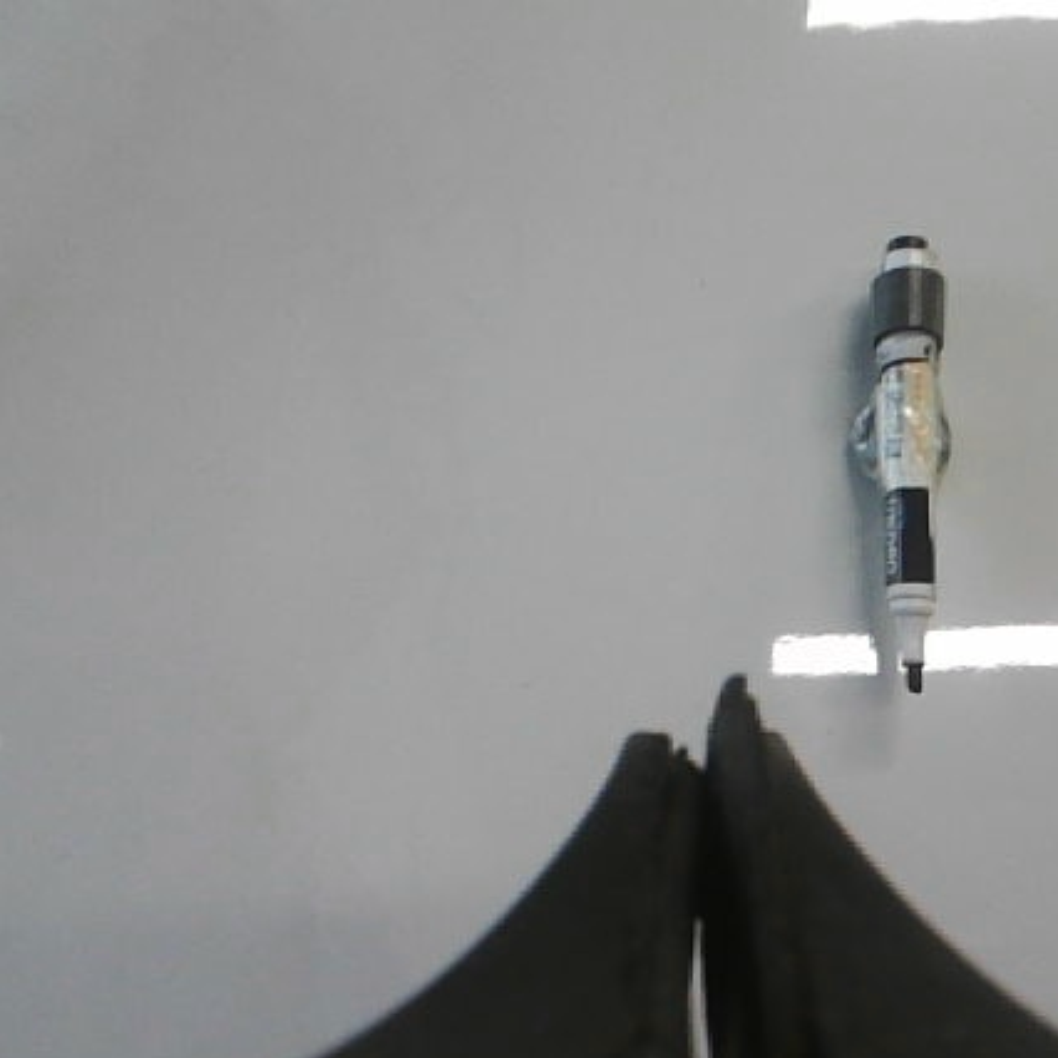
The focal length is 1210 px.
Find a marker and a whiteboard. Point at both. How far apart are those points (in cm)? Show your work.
Marker: at (910, 463), depth ≈ 35.8 cm
Whiteboard: at (286, 373), depth ≈ 38.5 cm
Gap in the image plane ≈ 19.5 cm
Depth gap = 38.5 - 35.8 = 2.7 cm
Distance = √(gap in the image plane² + depth gap²) = √(19.5² + 2.7²) = 19.7 cm
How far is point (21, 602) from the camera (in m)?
0.373
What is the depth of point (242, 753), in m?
0.367
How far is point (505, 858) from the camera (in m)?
0.363
